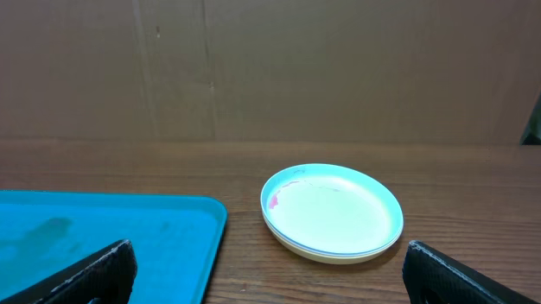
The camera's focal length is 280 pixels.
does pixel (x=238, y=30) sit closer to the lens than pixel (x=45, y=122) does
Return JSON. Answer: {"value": true}
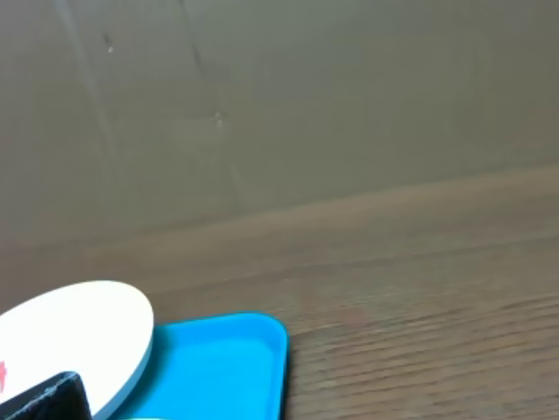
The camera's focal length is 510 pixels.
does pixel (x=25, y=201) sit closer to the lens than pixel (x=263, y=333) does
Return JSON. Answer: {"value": false}
